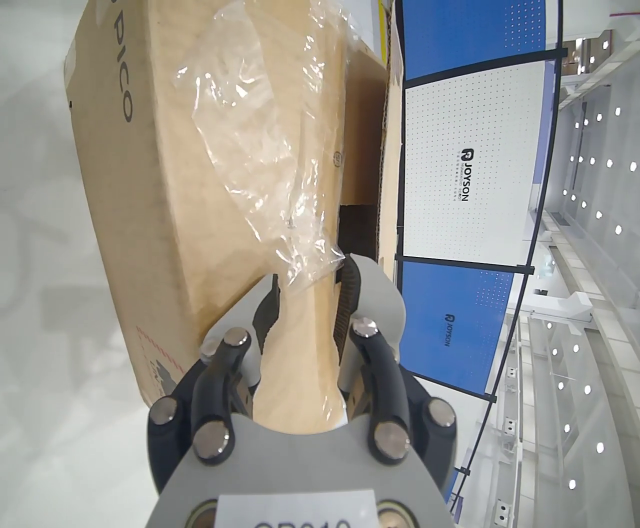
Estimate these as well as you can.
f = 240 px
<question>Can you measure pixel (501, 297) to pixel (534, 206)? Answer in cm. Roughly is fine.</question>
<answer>80</answer>
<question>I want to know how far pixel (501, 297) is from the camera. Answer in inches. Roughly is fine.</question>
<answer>81</answer>
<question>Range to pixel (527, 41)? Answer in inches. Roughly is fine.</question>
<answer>53</answer>
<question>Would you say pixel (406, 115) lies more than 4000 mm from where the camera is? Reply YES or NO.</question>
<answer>NO.</answer>
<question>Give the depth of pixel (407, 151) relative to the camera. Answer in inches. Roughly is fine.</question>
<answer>83</answer>
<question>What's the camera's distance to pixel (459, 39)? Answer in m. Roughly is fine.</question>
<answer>1.57</answer>
